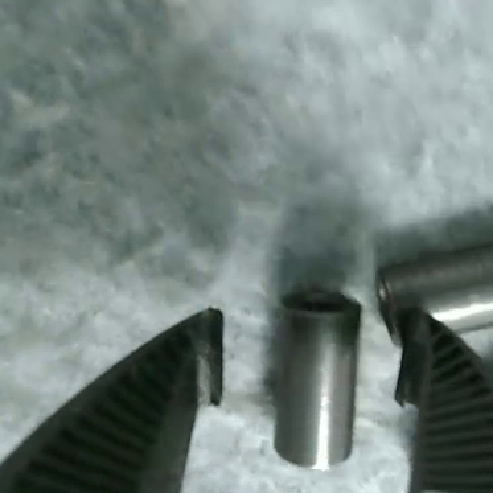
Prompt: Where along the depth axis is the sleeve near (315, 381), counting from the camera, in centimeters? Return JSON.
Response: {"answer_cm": 10.8}

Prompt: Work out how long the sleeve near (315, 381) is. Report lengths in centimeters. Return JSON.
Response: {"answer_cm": 3.2}

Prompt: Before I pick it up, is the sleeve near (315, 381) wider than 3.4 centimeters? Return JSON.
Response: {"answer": false}

